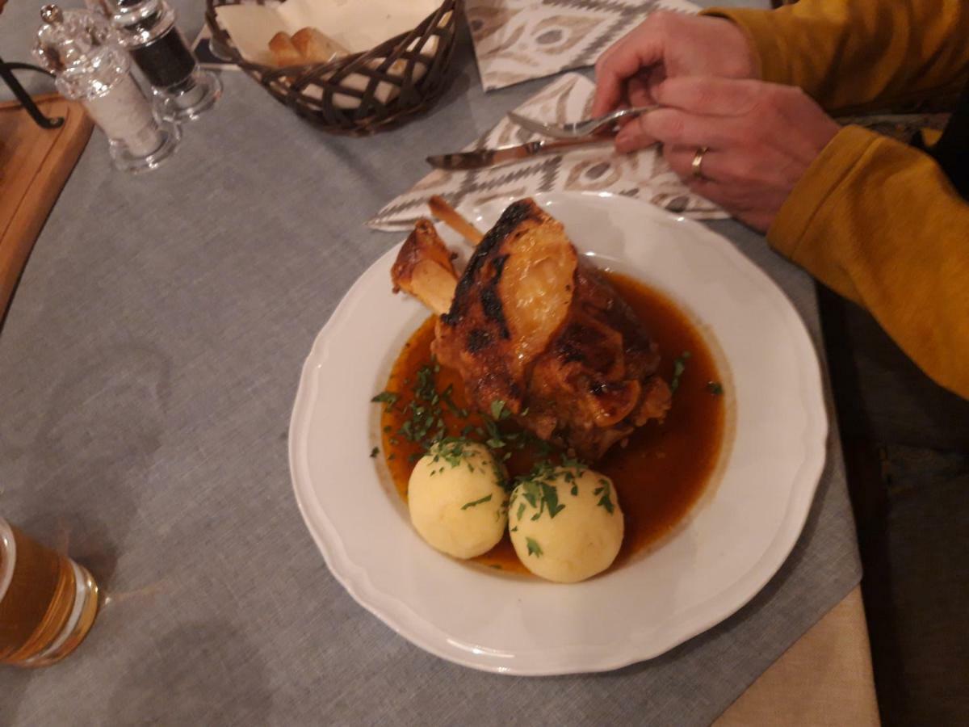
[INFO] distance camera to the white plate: 0.45m.
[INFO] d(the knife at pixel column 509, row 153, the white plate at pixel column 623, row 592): 0.32m.
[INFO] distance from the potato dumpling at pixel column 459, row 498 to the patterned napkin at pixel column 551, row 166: 0.26m.
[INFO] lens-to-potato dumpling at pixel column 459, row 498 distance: 0.47m.
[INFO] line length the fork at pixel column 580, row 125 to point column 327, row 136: 0.21m.
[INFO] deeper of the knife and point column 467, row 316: The knife.
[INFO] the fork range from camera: 0.61m.
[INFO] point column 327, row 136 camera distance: 0.69m.
